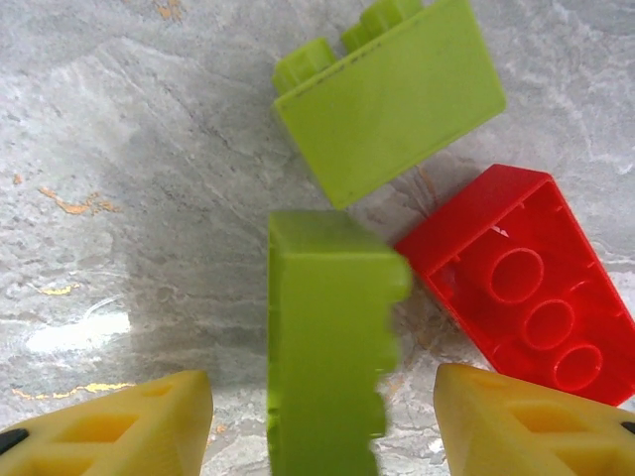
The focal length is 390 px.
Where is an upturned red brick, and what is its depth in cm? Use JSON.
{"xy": [516, 288], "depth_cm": 8.2}
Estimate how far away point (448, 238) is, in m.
0.081
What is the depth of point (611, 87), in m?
0.095
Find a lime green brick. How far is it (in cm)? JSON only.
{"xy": [327, 327], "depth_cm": 6.4}
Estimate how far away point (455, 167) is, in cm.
9.4
